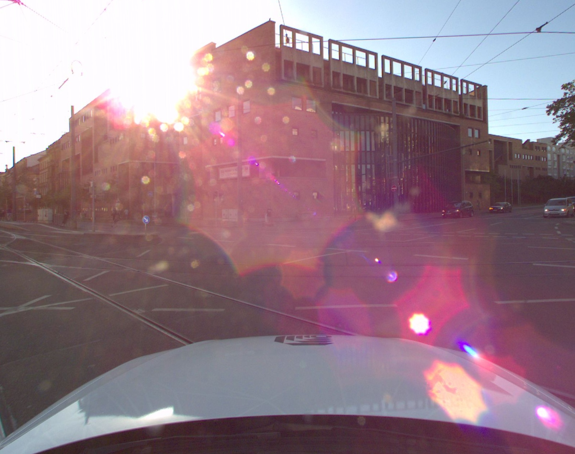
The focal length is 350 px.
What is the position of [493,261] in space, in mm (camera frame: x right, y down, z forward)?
(5187, 842, 8696)

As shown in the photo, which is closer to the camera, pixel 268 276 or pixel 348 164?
pixel 268 276

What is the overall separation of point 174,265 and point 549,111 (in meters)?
37.2

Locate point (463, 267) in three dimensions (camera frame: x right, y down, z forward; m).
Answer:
(4.00, 0.91, 7.90)

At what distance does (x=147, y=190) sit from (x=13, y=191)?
1877 centimetres

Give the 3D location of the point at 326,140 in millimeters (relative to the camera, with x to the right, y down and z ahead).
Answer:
(4308, -9520, 38122)

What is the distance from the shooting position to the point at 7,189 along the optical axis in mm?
47771

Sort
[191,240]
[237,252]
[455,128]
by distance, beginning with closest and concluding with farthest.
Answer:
[237,252] → [191,240] → [455,128]

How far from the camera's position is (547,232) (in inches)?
620

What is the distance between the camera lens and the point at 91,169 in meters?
70.7

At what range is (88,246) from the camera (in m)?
14.8

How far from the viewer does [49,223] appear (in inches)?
1322

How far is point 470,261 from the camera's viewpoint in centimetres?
868

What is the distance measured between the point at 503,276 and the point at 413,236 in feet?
29.3

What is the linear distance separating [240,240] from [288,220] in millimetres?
19757

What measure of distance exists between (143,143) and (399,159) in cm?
3775

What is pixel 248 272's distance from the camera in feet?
27.1

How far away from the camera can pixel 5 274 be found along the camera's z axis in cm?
883

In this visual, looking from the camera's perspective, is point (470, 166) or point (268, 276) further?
point (470, 166)

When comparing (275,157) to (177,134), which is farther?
(177,134)

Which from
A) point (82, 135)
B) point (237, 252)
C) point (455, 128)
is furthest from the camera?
point (82, 135)

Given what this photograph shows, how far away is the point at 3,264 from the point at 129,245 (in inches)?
198

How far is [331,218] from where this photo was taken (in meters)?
36.9
